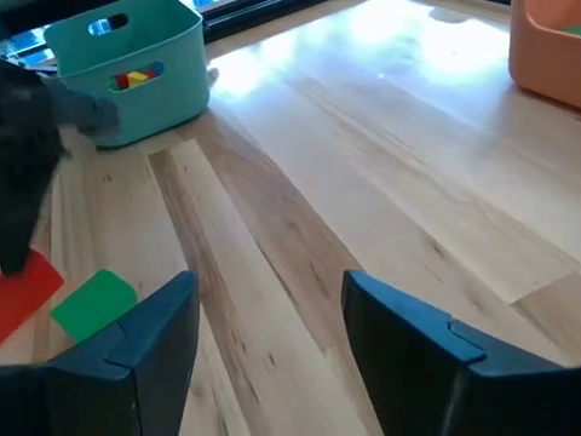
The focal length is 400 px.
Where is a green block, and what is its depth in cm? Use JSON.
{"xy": [103, 298], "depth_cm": 21.3}
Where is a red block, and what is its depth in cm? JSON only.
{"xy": [19, 292], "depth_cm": 22.7}
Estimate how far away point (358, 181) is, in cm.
26.8
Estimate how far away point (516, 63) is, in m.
0.293
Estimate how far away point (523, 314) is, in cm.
18.0
